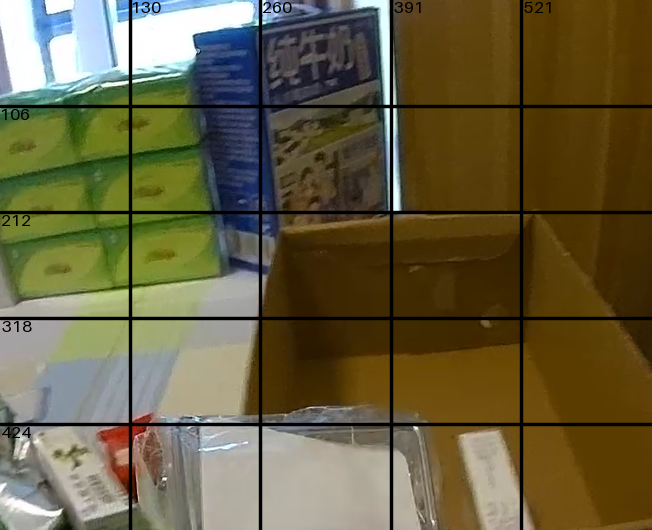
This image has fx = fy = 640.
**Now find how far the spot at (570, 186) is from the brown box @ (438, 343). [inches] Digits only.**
17

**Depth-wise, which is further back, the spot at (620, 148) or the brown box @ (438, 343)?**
spot at (620, 148)

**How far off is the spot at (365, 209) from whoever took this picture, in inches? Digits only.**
33

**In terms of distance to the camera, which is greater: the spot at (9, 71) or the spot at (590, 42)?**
spot at (9, 71)

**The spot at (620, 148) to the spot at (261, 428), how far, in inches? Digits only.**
34

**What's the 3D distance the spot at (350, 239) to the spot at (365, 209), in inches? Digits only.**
12

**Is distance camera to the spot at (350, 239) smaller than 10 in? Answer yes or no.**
No.

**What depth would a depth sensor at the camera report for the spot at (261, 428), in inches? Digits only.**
5

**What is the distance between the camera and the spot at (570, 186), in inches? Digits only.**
34

